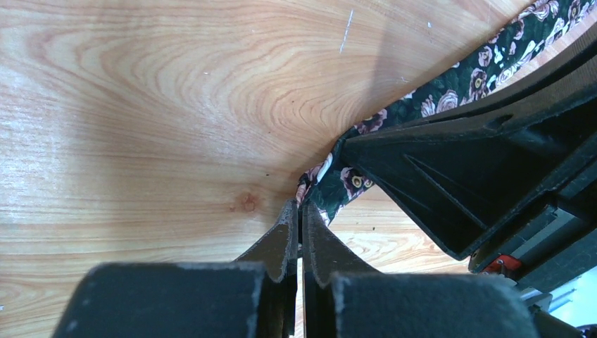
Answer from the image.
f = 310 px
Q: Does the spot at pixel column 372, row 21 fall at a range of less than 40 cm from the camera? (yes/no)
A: yes
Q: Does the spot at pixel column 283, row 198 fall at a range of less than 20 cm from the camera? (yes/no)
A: yes
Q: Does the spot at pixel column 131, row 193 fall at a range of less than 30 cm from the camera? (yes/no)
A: yes
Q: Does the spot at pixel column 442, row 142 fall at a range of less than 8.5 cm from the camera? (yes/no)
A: no
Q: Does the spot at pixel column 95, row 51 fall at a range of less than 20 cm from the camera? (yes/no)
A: yes
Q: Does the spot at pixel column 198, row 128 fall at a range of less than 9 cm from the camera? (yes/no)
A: no
